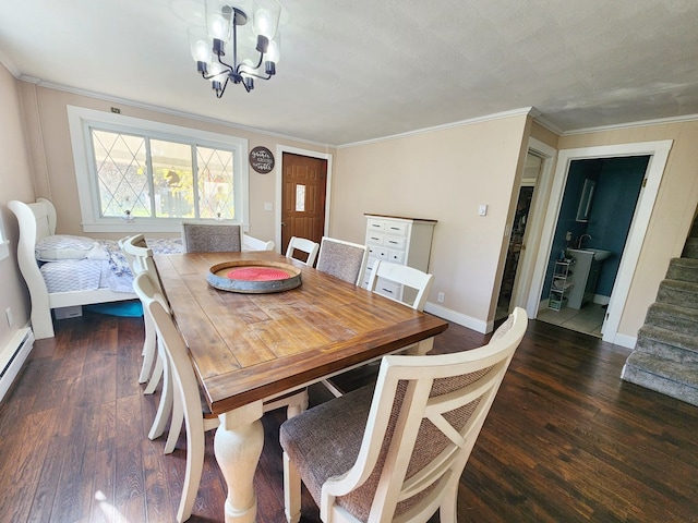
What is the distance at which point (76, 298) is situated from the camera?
237 centimetres

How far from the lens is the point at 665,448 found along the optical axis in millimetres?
1543

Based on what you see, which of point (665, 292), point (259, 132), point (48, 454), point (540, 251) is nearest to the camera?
point (48, 454)

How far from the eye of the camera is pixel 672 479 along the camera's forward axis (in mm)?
1354

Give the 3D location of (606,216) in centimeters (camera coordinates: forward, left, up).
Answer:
(408, -384, 67)

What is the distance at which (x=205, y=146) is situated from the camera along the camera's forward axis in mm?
3615

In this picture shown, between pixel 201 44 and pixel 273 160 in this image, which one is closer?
pixel 201 44

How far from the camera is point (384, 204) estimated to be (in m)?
3.89

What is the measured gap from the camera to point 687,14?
127cm

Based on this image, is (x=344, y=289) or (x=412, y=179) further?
(x=412, y=179)

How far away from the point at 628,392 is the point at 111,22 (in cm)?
423

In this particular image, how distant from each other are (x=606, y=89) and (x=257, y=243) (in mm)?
3134

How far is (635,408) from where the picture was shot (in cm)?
187

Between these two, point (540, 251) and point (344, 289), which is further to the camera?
point (540, 251)

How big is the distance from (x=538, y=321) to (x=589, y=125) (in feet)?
7.24

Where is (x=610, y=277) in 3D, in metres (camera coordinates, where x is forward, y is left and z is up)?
(4.10, -3.91, -0.24)

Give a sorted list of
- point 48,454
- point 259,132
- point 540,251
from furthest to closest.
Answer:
point 259,132 > point 540,251 > point 48,454

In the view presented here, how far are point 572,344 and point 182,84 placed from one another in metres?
4.48

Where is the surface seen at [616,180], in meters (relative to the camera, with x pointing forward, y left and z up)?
(3.98, -3.89, 1.18)

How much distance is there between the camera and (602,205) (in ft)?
13.4

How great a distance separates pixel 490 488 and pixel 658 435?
4.13 feet

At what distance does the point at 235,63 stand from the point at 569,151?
341 centimetres

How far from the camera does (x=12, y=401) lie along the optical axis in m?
1.58
